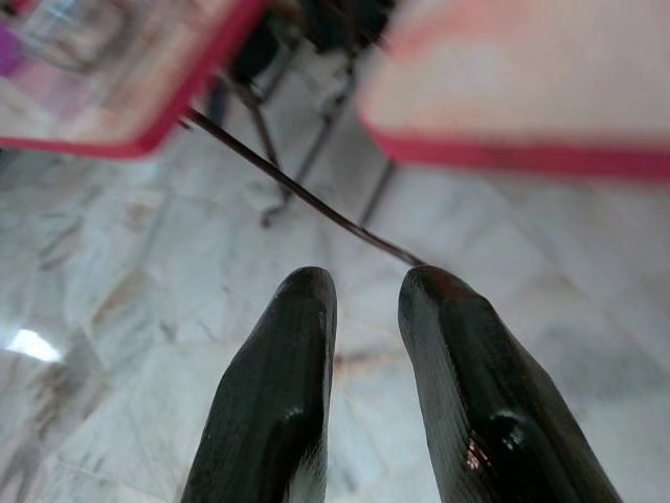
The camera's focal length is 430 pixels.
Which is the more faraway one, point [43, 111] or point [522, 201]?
Point [522, 201].

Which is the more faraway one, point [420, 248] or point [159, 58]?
Point [420, 248].

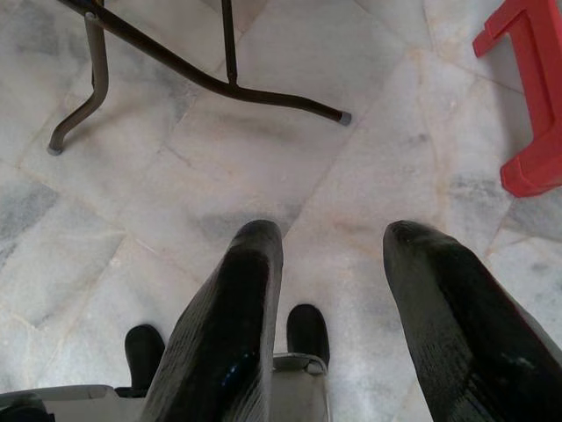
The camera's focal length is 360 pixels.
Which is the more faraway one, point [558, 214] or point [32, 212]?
Point [32, 212].

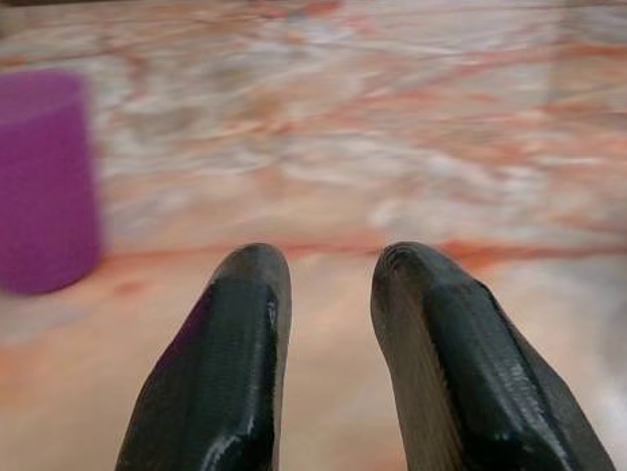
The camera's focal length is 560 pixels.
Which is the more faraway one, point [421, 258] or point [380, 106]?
Point [380, 106].

